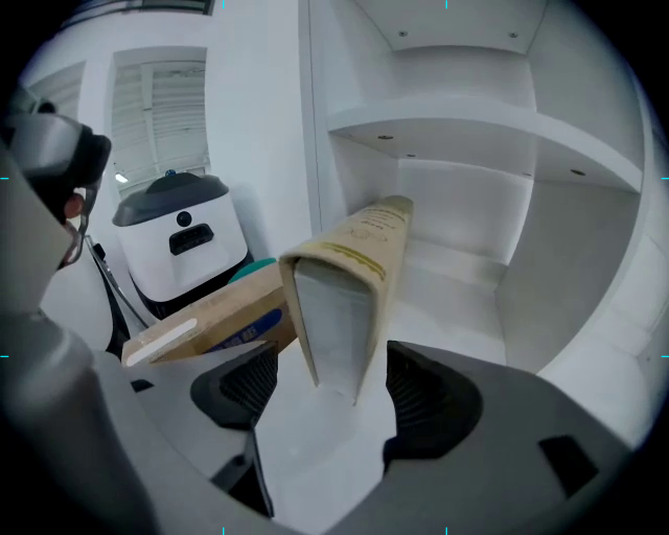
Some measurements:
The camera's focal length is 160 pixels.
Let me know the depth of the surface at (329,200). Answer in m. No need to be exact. 0.15 meters
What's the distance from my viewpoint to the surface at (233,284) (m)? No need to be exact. 0.48 meters
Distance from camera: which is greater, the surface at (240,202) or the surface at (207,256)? the surface at (240,202)
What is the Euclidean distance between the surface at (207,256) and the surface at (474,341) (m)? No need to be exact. 0.79 meters
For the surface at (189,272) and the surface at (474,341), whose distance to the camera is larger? the surface at (189,272)
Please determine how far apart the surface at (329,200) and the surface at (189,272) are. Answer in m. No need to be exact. 0.62 meters
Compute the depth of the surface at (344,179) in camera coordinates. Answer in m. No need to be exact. 0.15 meters
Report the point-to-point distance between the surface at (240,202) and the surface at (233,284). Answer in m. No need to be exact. 0.58 meters
